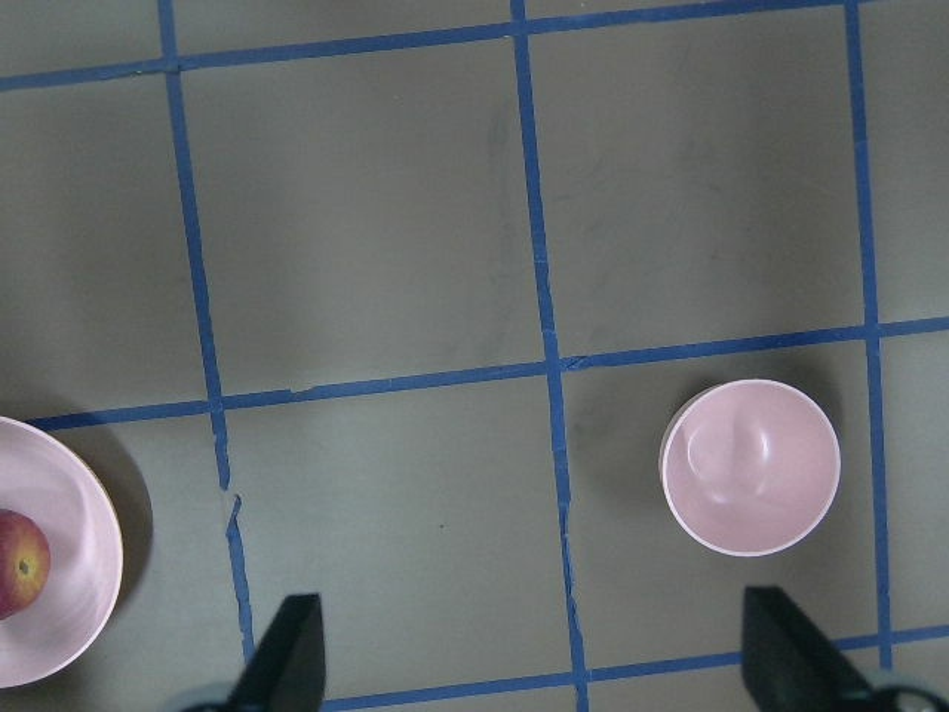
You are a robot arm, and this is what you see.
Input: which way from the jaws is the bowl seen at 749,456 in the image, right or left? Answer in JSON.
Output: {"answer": "right"}
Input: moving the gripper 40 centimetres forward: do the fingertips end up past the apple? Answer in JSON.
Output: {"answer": true}
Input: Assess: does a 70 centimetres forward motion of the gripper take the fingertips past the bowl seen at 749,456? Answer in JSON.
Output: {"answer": true}
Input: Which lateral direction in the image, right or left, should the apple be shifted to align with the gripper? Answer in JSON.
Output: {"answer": "right"}
